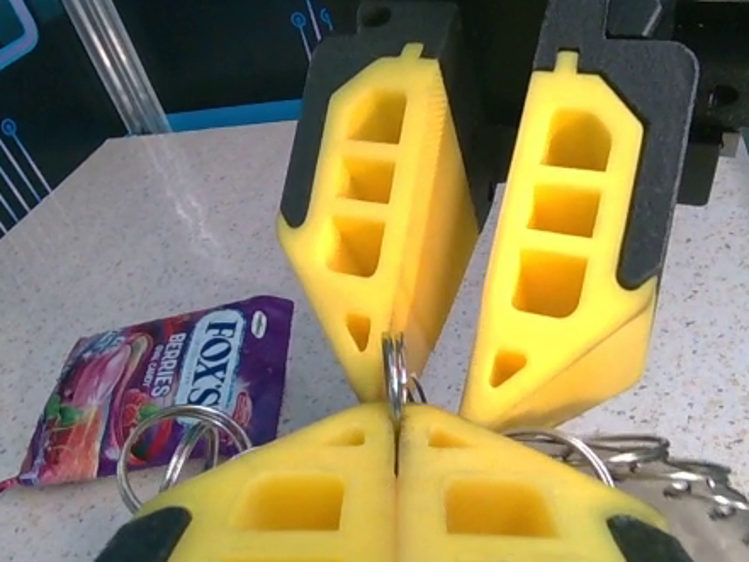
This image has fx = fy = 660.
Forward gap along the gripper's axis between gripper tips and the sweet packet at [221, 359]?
25.5cm
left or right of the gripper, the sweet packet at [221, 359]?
left
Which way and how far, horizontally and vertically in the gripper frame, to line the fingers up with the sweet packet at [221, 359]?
11.1cm left, 20.4cm down
